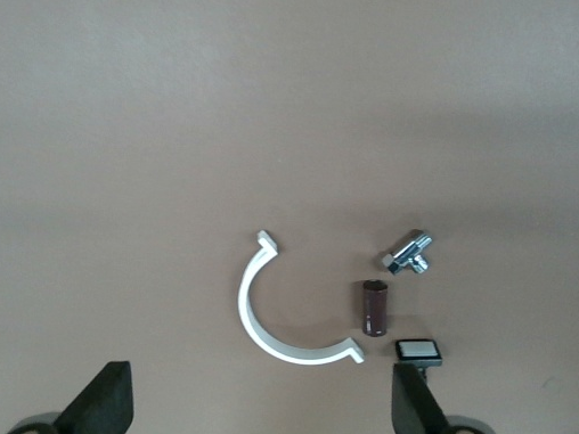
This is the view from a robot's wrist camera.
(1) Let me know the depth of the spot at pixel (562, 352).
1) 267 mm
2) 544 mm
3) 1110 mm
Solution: 2
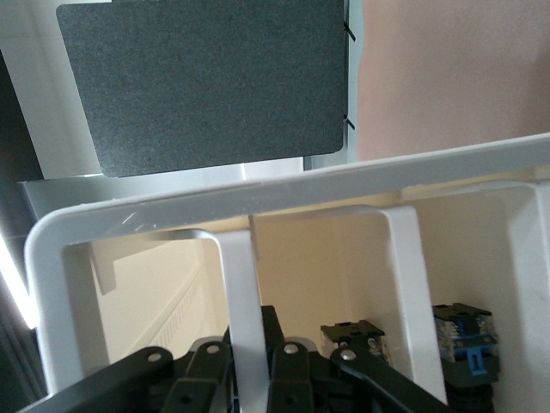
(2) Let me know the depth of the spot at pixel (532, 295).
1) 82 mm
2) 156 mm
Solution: 2
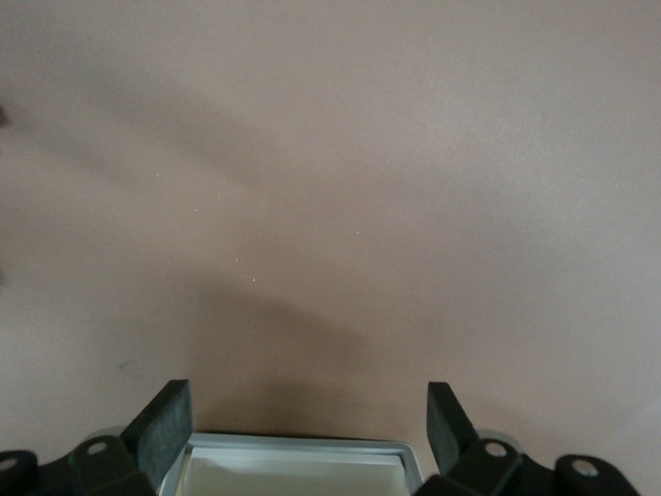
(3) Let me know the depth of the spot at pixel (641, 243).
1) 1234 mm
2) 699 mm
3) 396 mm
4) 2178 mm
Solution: 3
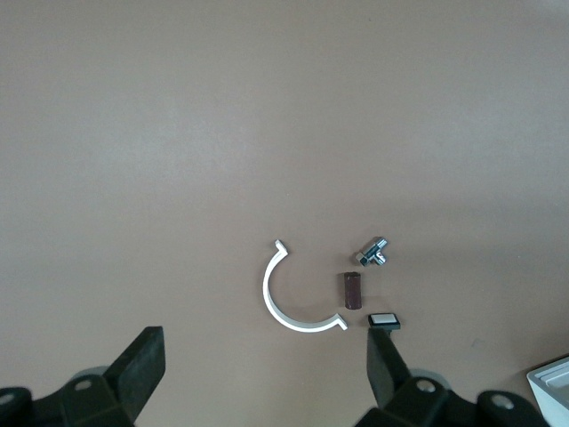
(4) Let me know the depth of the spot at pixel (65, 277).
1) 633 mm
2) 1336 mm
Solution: 1
